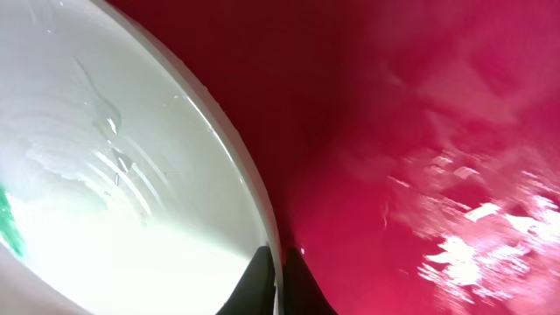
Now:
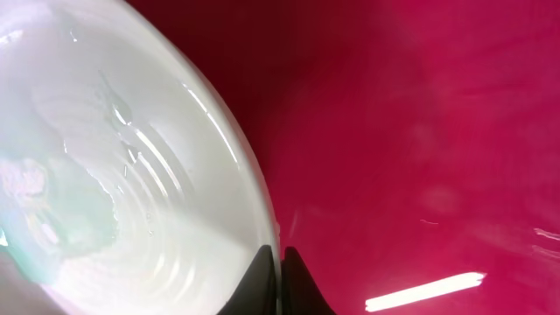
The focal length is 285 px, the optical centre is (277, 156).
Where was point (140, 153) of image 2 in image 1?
moved
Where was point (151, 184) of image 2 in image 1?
moved
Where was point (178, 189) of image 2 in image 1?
moved
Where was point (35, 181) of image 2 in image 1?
out of view
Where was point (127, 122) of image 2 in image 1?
moved
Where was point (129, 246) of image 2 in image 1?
out of view
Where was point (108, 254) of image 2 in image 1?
out of view
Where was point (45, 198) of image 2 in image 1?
out of view
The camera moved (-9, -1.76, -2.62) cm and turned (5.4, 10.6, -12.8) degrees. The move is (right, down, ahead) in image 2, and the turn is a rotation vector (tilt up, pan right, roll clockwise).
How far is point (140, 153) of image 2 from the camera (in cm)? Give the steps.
In image 1: it moved, so can't triangulate
Depth by eye: about 10.1 cm
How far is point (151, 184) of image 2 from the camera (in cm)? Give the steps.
In image 1: it moved, so can't triangulate
Depth by eye: about 10.3 cm
